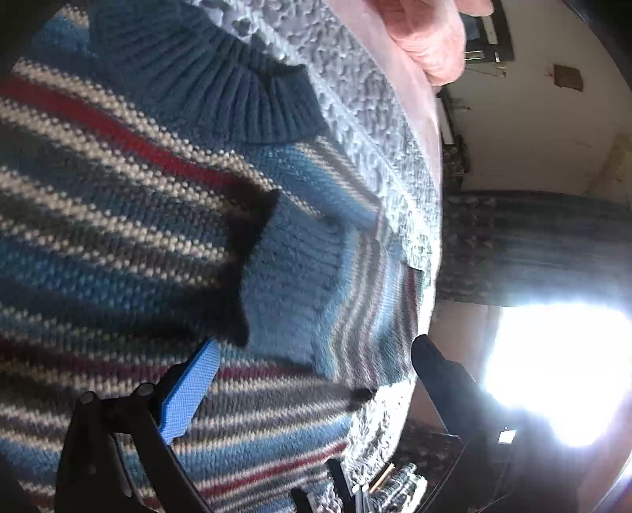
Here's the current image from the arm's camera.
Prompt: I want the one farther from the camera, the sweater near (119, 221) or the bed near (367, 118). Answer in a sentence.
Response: Seen from the camera, of the sweater near (119, 221) and the bed near (367, 118) the further one is the bed.

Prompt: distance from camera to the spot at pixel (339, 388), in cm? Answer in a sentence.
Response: The distance between the lens and the spot at pixel (339, 388) is 23.4cm.

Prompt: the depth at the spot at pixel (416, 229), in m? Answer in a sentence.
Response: The spot at pixel (416, 229) sits 0.434m from the camera.

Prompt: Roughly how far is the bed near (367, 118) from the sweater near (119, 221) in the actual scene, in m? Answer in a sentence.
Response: The straight-line distance between the bed near (367, 118) and the sweater near (119, 221) is 0.287m.

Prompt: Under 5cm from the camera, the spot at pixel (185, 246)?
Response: no

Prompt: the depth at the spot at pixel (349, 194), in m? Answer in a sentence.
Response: The camera is separated from the spot at pixel (349, 194) by 0.226m.

